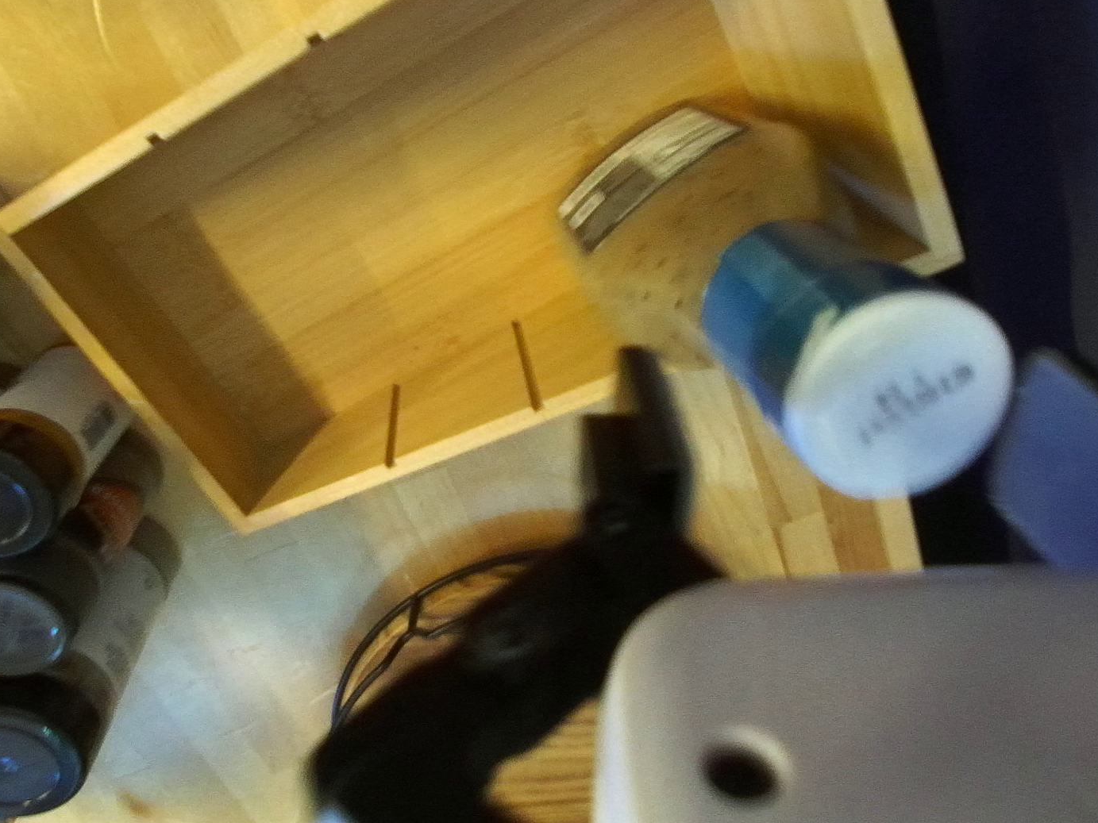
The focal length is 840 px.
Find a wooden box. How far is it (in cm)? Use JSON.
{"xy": [294, 255], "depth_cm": 34.7}
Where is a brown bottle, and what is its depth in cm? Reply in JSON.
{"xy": [13, 744], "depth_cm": 29.1}
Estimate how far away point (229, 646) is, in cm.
43.8
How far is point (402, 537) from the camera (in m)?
0.419
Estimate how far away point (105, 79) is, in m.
0.321
